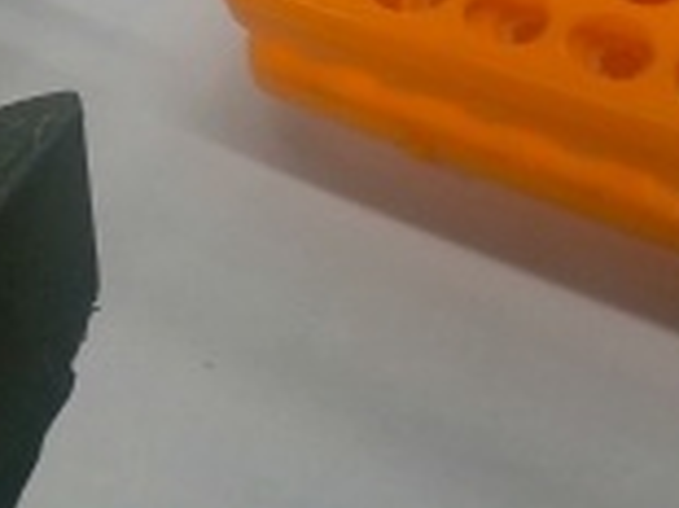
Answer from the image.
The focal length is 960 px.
<question>Out of pixel column 370, row 124 and pixel column 654, row 146, which is closer in? Reply in plain English.</question>
<answer>Pixel column 654, row 146, by the look of it.</answer>
<question>Need depth of pixel column 462, row 164 from the camera. Reply in plain English.</question>
<answer>I'd estimate 21.8 cm.</answer>
<question>How far is pixel column 444, row 124 to pixel column 370, row 124? Reply in plain English.</question>
<answer>It comes to 2.1 cm.</answer>
<question>How much distance lies between pixel column 37, row 431 and pixel column 352, row 63, point to point? Reply in plain English.</question>
<answer>About 13.9 cm.</answer>
<question>Camera-to-pixel column 444, row 124 range? Reply in plain English.</question>
<answer>About 21.0 cm from the camera.</answer>
<question>What's the range from the camera to pixel column 116, row 492? Reply in plain English.</question>
<answer>It's roughly 20.2 cm from the lens.</answer>
<question>Am I right that pixel column 37, row 431 is closer to the camera than pixel column 352, row 63, or not? Return a boolean.</question>
<answer>True</answer>
<question>what's the real distance pixel column 116, row 492 to pixel column 462, row 164
Reply in plain English.</question>
<answer>10.3 cm</answer>
